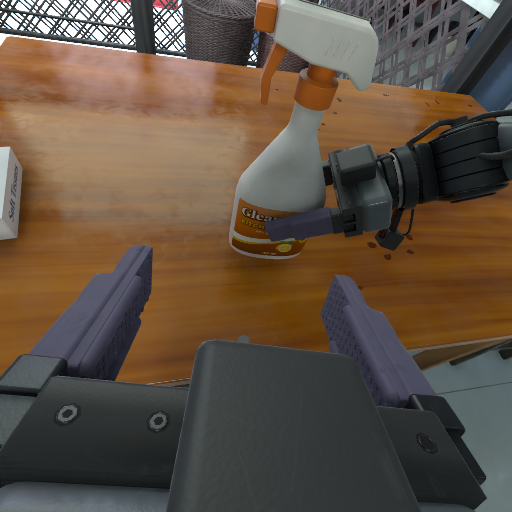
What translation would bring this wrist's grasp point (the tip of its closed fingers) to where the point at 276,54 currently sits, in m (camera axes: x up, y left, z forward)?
(0.164, -0.022, 0.059)

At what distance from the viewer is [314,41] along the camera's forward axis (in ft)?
0.674

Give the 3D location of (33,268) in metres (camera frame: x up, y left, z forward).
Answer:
(-0.016, 0.286, 0.375)

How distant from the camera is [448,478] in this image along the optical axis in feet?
0.202

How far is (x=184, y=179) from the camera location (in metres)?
0.516

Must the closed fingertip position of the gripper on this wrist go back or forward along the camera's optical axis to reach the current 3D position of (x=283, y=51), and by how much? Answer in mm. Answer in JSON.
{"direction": "forward", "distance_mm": 57}

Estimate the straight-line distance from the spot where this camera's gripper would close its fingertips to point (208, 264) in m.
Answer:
0.277

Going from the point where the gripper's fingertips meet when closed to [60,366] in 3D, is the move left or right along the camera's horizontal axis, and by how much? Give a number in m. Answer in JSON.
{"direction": "left", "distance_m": 0.044}

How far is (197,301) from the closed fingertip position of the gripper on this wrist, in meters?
0.250

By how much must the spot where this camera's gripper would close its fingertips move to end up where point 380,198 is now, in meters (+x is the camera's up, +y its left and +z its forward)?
(0.071, -0.130, 0.131)

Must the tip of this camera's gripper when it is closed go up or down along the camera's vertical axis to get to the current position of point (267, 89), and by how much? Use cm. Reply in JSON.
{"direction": "up", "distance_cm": 15.0}

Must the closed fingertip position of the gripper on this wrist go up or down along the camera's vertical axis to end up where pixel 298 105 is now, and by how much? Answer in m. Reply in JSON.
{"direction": "up", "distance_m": 0.143}

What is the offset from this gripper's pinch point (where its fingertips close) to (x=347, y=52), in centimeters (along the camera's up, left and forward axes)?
(16.2, -7.3, 5.4)

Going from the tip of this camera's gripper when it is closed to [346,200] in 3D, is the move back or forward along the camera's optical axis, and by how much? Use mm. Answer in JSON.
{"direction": "forward", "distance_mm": 143}

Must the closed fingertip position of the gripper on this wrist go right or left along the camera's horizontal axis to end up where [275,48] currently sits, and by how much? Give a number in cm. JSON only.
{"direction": "right", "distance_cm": 2.1}

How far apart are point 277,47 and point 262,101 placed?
1.59 inches

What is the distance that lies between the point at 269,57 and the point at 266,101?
0.032 m

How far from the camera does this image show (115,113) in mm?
584

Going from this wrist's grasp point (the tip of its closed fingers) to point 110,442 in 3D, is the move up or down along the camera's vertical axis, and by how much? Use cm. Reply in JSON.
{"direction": "down", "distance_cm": 2.1}
